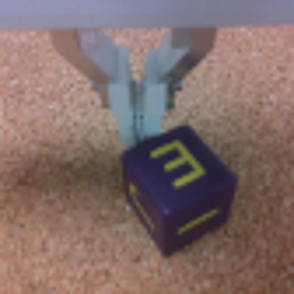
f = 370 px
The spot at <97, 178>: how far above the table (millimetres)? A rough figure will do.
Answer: ~0 mm
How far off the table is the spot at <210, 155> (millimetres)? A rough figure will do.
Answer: ~37 mm
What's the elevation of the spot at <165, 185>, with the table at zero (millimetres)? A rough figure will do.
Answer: ~37 mm
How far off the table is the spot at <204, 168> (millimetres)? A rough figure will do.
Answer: ~36 mm
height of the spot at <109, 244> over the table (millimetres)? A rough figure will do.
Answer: ~0 mm
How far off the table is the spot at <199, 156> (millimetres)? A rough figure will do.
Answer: ~36 mm
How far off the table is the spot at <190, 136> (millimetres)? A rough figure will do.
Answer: ~37 mm
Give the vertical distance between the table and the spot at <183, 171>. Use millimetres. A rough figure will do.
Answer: ~37 mm
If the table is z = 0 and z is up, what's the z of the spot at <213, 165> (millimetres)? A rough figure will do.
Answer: ~37 mm
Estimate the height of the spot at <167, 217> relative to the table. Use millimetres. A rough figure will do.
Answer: ~33 mm
